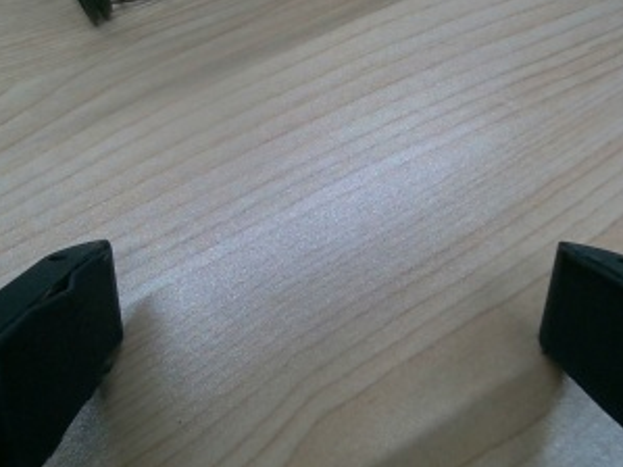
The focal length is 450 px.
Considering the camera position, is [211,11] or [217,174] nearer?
[217,174]

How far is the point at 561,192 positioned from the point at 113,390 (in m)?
0.116

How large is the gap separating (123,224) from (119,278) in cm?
1.4

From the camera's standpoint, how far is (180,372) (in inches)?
3.67

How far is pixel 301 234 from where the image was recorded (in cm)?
10.9

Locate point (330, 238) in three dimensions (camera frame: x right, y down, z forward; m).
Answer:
(0.004, 0.001, 0.109)

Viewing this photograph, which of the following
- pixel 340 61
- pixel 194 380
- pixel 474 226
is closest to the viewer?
pixel 194 380

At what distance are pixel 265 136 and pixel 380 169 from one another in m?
0.032

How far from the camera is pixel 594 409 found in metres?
0.095

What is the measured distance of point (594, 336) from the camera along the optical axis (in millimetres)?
77

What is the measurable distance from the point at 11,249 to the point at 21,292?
47mm

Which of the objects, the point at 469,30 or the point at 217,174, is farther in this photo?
the point at 469,30

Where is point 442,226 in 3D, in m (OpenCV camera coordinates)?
(0.032, -0.002, 0.113)

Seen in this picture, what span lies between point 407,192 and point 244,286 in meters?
0.047

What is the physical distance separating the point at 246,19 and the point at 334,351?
0.348 feet

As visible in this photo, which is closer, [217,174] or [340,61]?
[217,174]

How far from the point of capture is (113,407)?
0.089 meters

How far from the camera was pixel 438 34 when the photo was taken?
143mm

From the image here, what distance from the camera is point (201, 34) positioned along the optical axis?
5.44 inches

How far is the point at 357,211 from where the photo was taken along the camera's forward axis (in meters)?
0.113

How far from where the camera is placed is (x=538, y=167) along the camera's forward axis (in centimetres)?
12.2

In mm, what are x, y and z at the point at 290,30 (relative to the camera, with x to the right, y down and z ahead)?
(-7, -63, 141)

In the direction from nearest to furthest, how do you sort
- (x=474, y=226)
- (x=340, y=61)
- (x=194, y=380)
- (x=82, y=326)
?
(x=82, y=326) < (x=194, y=380) < (x=474, y=226) < (x=340, y=61)
